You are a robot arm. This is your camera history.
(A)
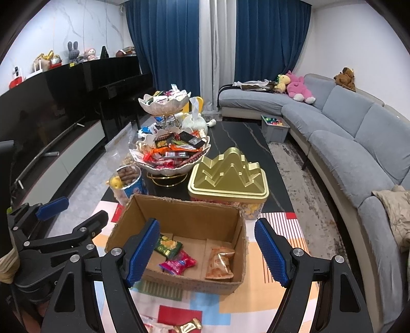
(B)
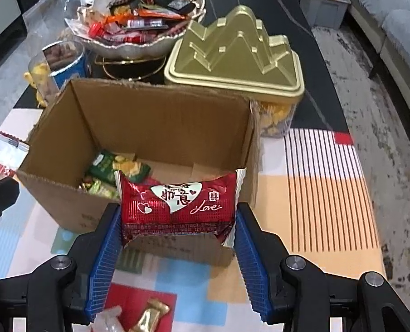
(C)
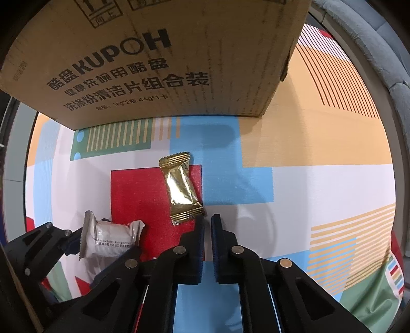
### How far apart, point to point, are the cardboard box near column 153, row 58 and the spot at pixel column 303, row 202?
I get 6.1 inches.

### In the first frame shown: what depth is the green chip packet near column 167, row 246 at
The green chip packet near column 167, row 246 sits about 13.6 inches away.

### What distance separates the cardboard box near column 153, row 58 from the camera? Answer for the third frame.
The depth is 2.5 inches.

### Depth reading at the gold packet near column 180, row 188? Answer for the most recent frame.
5.0 inches, roughly.

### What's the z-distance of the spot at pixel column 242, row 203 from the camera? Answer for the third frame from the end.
I'd say 15.1 inches.

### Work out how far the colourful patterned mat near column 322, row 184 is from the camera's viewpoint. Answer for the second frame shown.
I'd say 15.9 inches.

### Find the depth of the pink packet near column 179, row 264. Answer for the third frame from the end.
Maybe 11.9 inches.

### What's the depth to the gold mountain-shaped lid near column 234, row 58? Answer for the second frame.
Around 14.0 inches.

